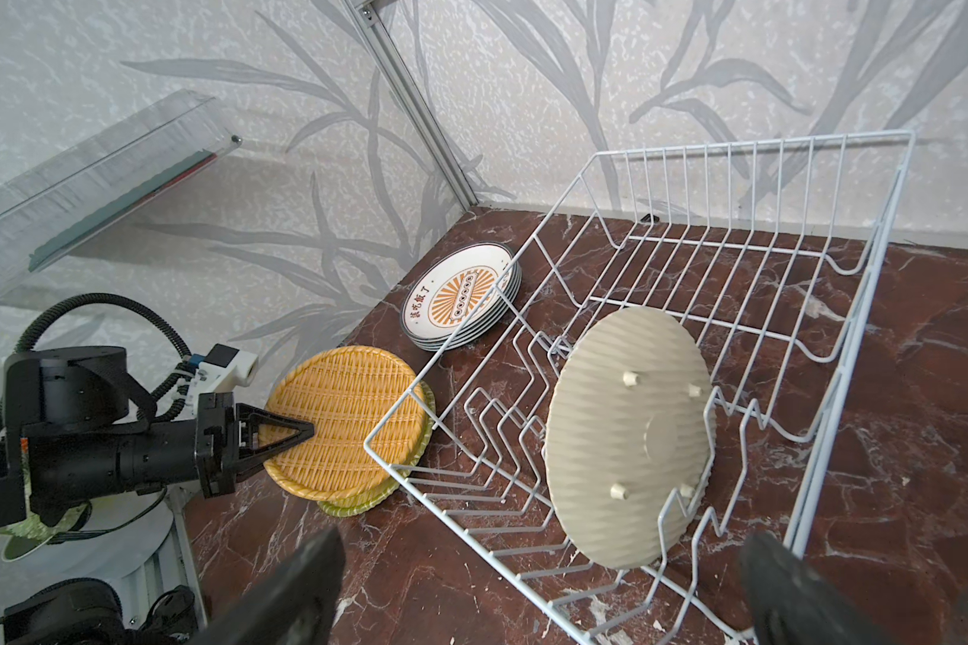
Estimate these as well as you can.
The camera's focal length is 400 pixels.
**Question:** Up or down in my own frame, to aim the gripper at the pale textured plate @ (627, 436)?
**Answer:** Down

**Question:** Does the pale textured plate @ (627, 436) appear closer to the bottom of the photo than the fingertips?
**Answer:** No

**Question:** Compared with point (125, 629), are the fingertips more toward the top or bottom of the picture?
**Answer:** Top

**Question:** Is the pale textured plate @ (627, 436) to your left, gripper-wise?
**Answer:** No

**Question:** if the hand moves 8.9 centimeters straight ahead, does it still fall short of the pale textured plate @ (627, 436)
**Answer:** Yes

